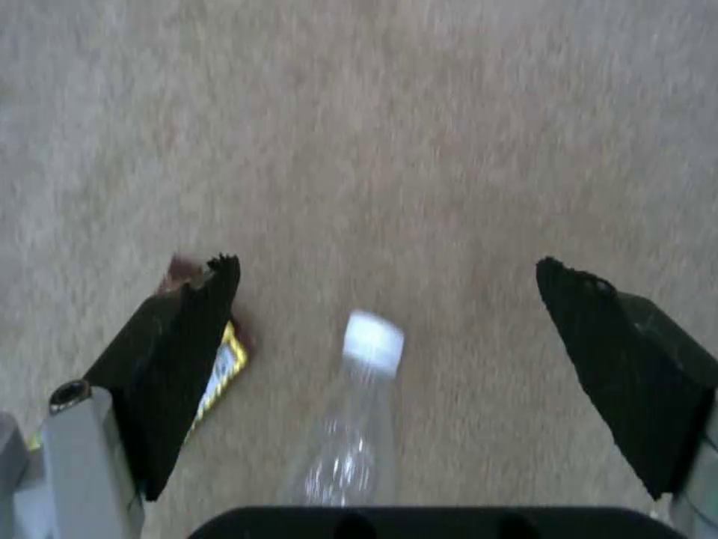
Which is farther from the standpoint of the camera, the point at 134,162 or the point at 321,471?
the point at 134,162

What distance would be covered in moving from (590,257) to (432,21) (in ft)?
0.519

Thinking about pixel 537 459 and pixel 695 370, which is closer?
pixel 695 370

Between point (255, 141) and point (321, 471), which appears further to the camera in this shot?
point (255, 141)

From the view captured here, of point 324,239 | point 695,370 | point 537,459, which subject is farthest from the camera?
point 324,239

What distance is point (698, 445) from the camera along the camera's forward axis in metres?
0.069

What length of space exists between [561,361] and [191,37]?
31.0cm

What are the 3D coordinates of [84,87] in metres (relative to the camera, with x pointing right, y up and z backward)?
(-0.217, 0.108, -0.282)

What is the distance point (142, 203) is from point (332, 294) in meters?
0.149

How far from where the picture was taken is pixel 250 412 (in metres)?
0.226

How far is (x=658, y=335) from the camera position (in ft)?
0.257

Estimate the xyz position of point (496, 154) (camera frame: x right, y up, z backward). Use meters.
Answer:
(0.088, 0.056, -0.235)

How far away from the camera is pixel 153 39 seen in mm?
282

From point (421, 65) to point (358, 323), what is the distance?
0.144m

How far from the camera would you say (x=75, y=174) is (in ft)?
0.887

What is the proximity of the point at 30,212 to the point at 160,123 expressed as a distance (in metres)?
0.110

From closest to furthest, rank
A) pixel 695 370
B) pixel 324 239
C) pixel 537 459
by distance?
pixel 695 370 → pixel 537 459 → pixel 324 239

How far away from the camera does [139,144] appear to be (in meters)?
0.268

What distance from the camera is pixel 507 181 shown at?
0.231 meters

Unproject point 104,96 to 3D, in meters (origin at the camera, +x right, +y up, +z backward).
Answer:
(-0.199, 0.101, -0.279)

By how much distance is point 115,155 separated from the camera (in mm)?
269

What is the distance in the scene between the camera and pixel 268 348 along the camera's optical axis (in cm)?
23.1

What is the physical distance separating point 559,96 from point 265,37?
20.9cm
